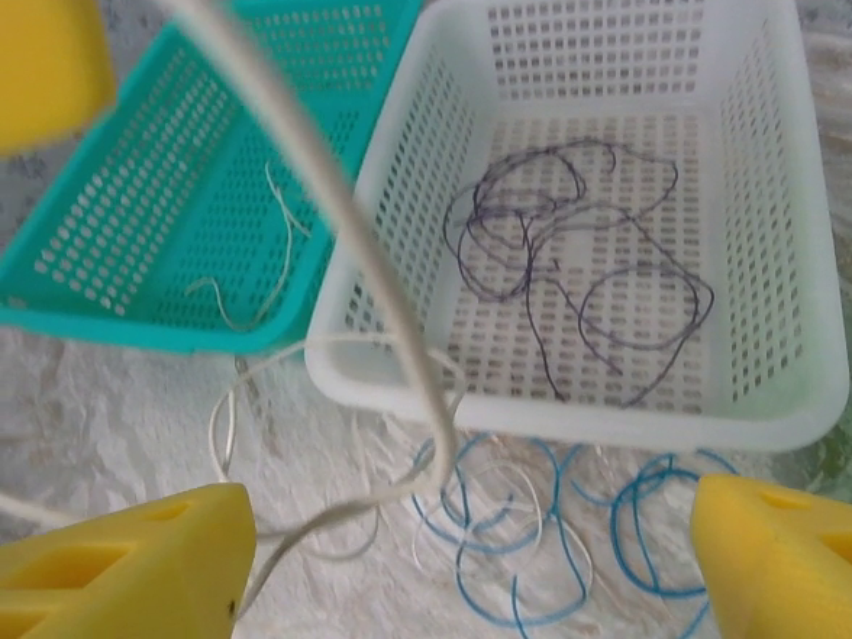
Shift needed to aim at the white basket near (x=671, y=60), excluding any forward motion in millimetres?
right by 162 millimetres, then up by 48 millimetres
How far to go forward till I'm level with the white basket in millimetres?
approximately 408 millimetres
